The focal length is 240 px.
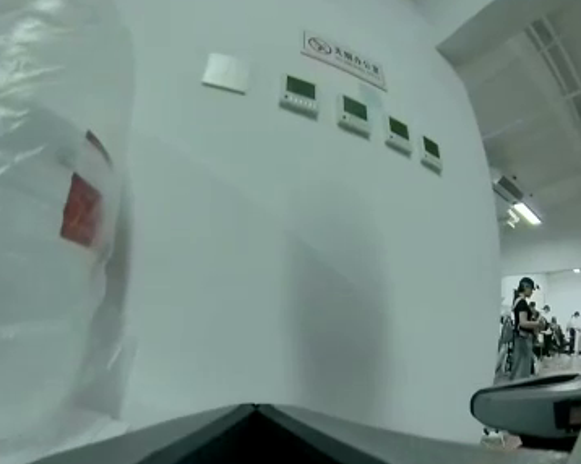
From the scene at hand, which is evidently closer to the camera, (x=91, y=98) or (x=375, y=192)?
(x=91, y=98)

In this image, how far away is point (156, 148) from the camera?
34.5 centimetres

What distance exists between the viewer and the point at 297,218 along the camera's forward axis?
1.348 feet

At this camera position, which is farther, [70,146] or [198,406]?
[198,406]

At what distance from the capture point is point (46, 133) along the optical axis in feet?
0.393

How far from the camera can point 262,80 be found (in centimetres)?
46.1

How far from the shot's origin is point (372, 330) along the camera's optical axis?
416mm

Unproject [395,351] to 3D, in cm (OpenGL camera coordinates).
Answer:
(20.9, -22.1, -42.7)

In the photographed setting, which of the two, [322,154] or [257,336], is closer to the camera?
[257,336]

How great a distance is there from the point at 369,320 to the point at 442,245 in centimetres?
28.9

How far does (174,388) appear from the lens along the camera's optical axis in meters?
0.262

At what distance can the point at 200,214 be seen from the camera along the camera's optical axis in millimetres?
347

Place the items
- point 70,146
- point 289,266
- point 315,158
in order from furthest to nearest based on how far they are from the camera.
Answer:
point 315,158 → point 289,266 → point 70,146

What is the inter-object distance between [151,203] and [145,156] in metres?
0.079

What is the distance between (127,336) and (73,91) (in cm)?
28.4

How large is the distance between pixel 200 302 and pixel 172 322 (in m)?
0.047

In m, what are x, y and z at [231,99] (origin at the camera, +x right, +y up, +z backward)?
(-0.099, 0.242, -0.421)

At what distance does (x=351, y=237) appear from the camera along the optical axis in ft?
1.462

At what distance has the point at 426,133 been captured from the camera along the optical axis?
63.8 centimetres

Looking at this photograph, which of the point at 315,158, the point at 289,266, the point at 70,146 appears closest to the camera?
the point at 70,146

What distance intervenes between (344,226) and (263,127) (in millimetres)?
226

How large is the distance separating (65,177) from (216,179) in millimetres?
243

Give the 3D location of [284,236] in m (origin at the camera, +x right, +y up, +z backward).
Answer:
(-0.009, -0.006, -0.392)
